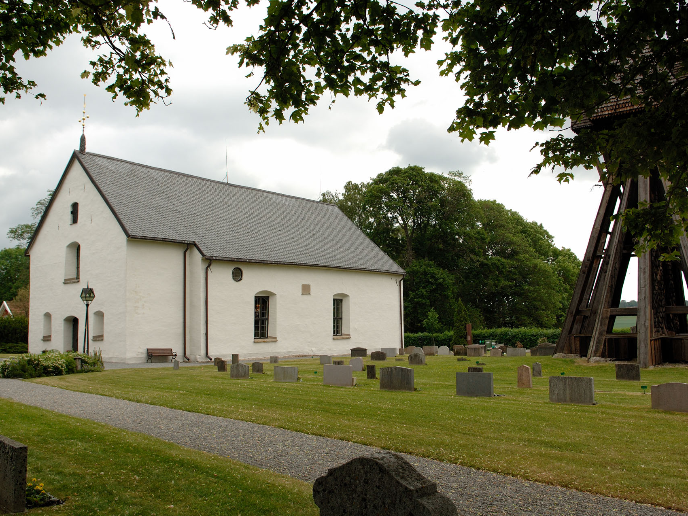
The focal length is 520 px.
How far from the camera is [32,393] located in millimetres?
11901

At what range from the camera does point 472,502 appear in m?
4.84

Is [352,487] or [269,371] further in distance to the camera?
[269,371]

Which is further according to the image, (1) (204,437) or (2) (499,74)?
(1) (204,437)

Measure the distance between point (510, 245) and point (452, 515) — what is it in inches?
1593

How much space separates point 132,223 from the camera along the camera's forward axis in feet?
69.8

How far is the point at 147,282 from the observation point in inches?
827

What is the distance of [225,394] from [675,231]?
904 centimetres

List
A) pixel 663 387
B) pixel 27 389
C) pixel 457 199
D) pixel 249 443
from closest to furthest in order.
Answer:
pixel 249 443 < pixel 663 387 < pixel 27 389 < pixel 457 199

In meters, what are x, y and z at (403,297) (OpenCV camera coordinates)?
(3.90, 2.61, 34.32)

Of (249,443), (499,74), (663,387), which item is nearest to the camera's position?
(499,74)

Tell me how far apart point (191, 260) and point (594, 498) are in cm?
1964

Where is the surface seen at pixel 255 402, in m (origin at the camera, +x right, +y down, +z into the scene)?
(-1.78, 2.90, 10.54)

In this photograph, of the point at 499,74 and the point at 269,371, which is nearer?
the point at 499,74

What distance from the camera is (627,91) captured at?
18.7 feet

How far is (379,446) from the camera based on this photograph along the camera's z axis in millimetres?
6873

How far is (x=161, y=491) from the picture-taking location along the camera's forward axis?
516cm

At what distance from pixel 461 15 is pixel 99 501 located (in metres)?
6.40

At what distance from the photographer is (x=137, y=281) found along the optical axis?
20724mm

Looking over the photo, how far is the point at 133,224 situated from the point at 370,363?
11053 mm

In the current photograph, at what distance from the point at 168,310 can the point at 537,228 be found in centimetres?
3692

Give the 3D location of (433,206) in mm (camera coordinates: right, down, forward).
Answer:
(6806, -3947, 39742)

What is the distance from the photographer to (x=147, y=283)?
21032mm
